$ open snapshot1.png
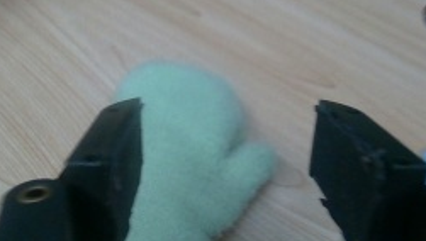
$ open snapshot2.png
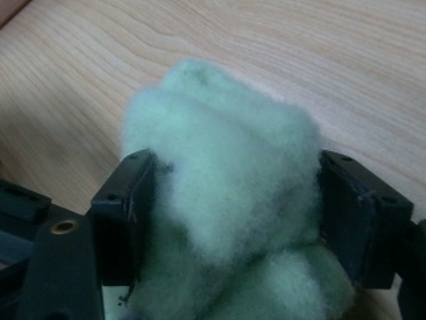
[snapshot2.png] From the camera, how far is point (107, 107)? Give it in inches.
6.3
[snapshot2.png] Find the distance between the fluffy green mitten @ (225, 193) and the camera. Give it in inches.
2.9
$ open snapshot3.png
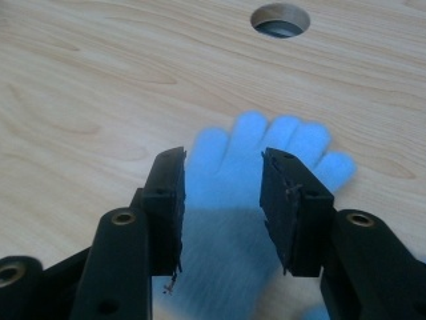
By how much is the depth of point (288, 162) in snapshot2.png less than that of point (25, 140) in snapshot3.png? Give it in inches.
4.4
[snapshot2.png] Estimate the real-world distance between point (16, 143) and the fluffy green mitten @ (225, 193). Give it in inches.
6.0
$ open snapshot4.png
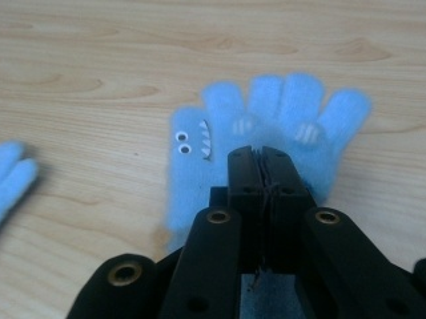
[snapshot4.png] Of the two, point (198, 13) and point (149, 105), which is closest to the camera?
point (149, 105)
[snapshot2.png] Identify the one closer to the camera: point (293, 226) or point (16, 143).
point (293, 226)
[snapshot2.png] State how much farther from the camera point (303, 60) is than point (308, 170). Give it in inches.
2.0
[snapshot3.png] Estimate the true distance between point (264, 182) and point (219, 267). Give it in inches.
1.9
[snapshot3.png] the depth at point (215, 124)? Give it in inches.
7.6
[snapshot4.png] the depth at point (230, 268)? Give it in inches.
2.3
